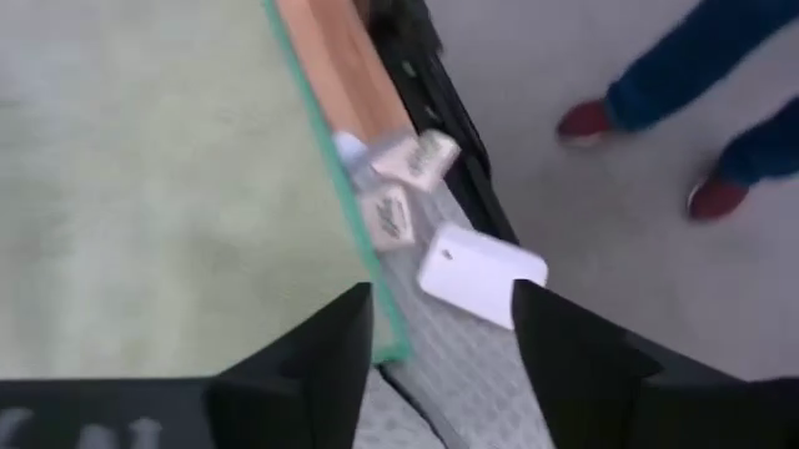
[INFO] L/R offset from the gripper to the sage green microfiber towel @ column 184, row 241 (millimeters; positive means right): -115
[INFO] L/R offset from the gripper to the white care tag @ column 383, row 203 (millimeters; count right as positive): -20
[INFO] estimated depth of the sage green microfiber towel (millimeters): 193
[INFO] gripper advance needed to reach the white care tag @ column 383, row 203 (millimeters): 91
